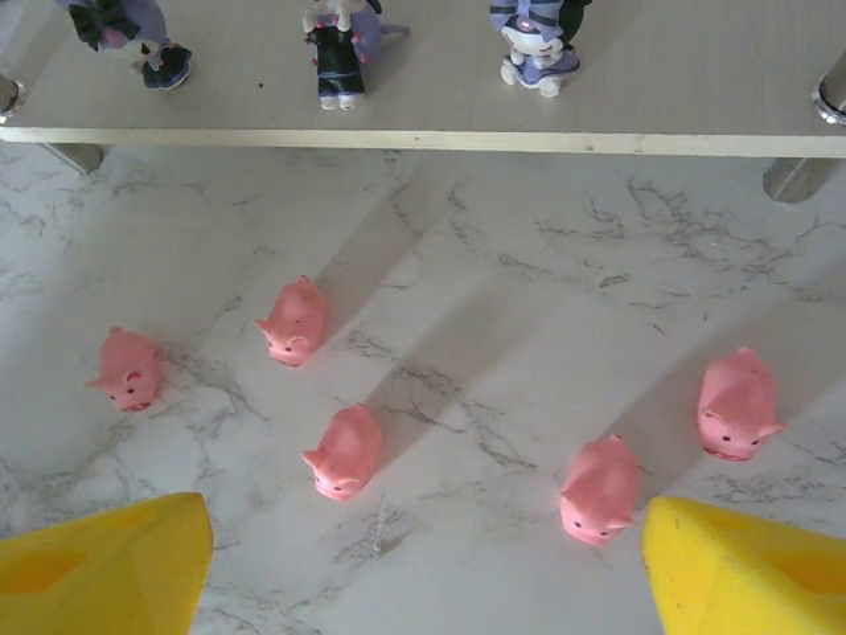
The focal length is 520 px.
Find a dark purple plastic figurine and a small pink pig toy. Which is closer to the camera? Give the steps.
Dark purple plastic figurine: at (127, 27), depth ≈ 25.4 cm
Small pink pig toy: at (600, 488), depth ≈ 22.6 cm
Comparison: 22.6 < 25.4
Closer to the camera: small pink pig toy
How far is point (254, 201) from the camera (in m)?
0.343
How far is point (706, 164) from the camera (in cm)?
28.4
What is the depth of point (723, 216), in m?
0.274
